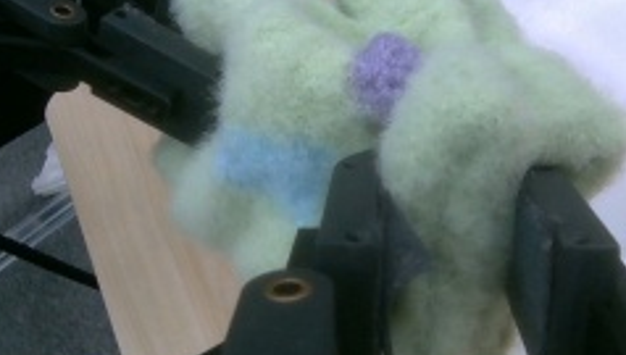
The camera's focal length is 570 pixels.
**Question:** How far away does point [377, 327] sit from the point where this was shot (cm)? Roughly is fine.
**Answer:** Roughly 8 centimeters from the viewpoint.

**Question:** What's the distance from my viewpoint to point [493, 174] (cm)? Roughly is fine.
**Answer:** About 8 centimeters.

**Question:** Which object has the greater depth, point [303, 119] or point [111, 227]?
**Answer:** Probably point [111, 227].

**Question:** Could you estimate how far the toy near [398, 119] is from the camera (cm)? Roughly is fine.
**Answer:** 9 centimeters or so.

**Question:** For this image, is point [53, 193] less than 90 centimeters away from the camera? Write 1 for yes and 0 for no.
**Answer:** 0

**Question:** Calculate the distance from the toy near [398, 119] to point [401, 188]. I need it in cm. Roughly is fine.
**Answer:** Roughly 1 centimeter.

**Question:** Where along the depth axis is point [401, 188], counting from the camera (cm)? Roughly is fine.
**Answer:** Depth: 9 centimeters.

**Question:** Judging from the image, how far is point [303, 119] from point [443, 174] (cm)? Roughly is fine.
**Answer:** 3 centimeters

